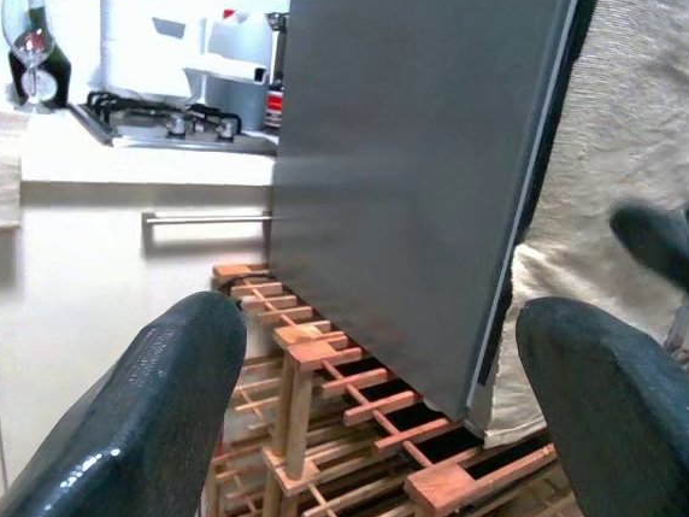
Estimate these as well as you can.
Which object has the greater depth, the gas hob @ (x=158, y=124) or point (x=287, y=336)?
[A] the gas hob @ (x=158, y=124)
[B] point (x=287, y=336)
[A]
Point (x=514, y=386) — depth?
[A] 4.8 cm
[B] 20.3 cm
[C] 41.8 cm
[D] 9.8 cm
[C]
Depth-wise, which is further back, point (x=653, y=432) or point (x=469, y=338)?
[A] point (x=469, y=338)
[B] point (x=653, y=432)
[A]
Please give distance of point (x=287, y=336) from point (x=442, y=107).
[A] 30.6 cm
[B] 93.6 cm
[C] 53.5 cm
[A]
